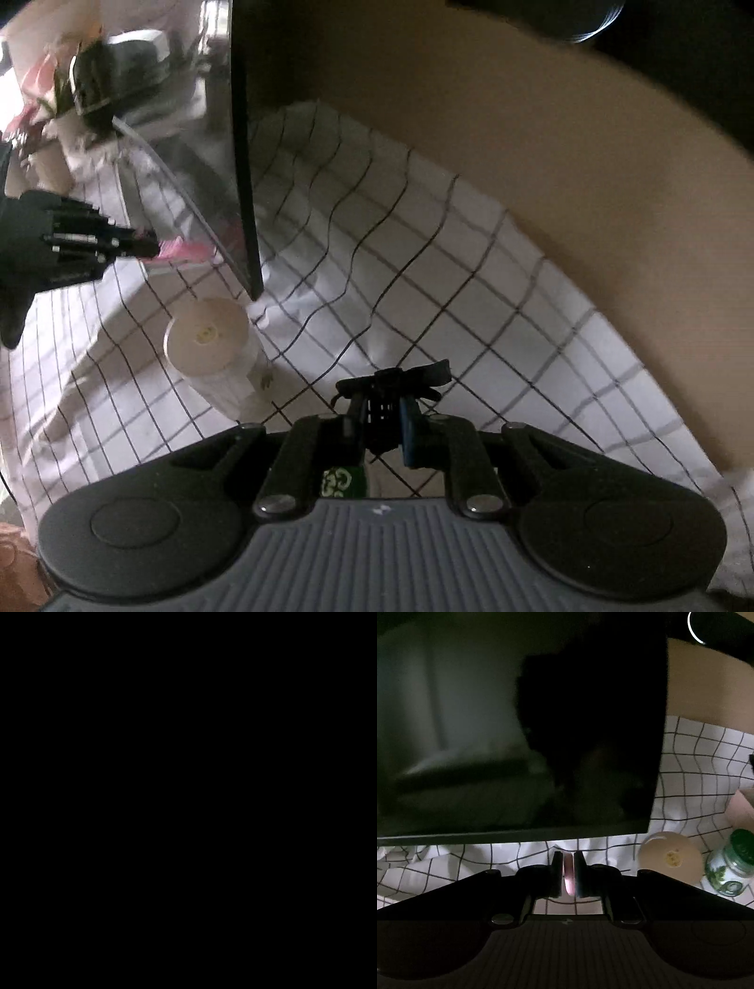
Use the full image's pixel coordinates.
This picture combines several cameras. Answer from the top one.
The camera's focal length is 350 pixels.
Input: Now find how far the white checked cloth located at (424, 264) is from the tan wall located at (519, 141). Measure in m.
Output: around 0.138 m
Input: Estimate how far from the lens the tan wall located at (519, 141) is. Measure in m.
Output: around 0.184 m
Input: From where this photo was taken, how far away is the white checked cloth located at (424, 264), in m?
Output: around 0.299 m
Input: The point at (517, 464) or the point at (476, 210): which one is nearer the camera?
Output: the point at (517, 464)
